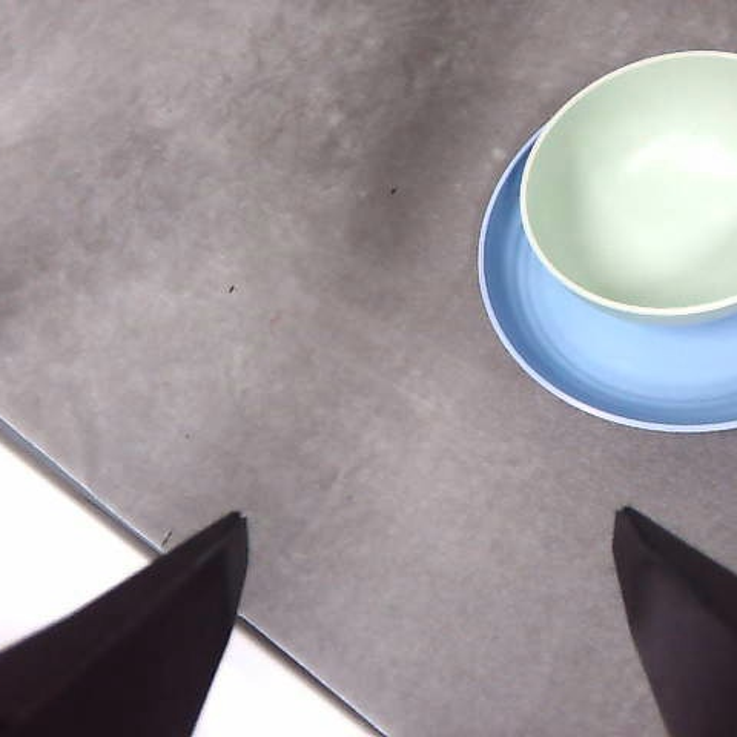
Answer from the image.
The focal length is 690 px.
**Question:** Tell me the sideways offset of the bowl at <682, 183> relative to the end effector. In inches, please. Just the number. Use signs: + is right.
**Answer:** 5.3

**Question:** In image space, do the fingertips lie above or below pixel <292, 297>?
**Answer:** below

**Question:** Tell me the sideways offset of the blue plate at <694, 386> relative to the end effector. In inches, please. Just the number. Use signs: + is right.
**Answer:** 4.9

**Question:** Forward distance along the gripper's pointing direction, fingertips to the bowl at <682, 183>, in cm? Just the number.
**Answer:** 27.4

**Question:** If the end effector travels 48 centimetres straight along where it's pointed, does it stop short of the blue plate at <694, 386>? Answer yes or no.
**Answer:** no

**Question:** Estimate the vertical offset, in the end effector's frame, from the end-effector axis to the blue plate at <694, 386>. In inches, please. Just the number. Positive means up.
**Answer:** -2.2

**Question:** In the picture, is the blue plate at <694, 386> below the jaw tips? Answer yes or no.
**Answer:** no

